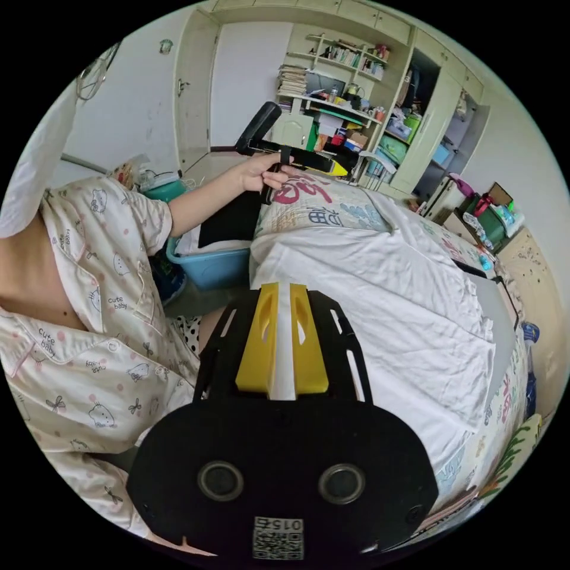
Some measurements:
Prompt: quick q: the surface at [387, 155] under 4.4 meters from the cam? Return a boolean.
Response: True

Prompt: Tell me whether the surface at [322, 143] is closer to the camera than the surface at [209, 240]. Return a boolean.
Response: False

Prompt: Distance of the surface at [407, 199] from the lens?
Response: 2.36 meters

